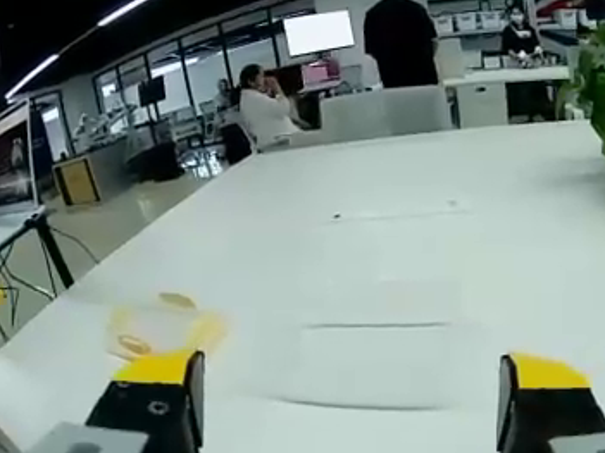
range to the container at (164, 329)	45 centimeters
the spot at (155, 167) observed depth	425 centimeters
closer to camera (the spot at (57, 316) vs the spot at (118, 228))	the spot at (57, 316)
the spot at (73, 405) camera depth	32 centimeters
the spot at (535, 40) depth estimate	270 centimeters
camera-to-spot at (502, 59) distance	300 centimeters
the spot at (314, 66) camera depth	271 centimeters
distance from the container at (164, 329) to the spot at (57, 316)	26 centimeters
